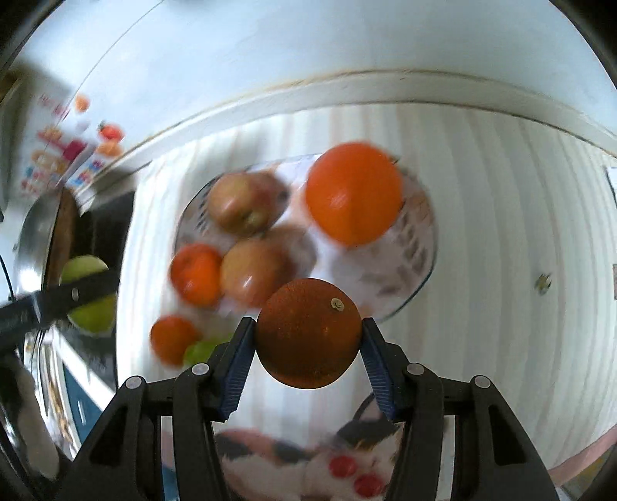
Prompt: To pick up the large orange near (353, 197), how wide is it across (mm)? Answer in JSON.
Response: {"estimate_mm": 72}

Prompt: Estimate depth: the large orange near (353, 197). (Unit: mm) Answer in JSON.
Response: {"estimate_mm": 148}

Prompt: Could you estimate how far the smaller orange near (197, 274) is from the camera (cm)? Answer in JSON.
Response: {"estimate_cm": 20.1}

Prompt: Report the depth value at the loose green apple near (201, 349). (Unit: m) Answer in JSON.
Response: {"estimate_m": 0.203}

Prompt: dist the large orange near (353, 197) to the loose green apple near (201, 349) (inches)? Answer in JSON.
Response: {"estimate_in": 7.5}

